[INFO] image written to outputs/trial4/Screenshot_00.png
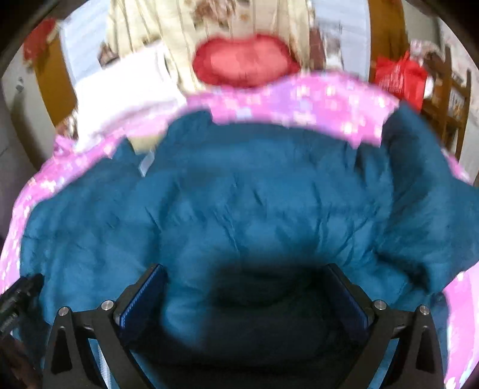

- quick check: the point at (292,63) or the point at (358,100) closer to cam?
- The point at (358,100)
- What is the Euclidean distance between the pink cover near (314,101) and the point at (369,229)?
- 40 centimeters
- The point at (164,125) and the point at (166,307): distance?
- 40 centimeters
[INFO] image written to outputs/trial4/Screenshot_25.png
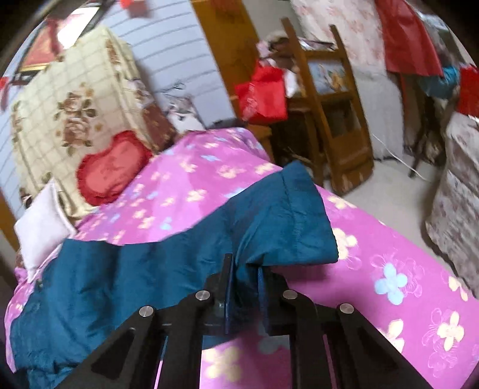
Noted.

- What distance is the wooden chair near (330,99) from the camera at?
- 67 centimeters
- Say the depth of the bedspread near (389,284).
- 12 centimeters
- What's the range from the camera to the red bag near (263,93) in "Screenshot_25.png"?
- 72 centimeters
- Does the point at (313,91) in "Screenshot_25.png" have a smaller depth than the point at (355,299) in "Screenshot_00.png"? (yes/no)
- No
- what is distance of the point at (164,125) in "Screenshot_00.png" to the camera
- 37 centimeters
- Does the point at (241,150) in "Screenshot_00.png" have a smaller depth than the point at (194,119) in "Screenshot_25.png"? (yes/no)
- Yes
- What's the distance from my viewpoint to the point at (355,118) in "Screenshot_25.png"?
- 80 centimeters
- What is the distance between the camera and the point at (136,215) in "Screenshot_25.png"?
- 40 centimeters
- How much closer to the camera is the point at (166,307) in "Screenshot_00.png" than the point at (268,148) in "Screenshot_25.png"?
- 74 centimeters
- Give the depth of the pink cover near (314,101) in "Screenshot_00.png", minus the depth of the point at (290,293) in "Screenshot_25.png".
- 30 centimeters
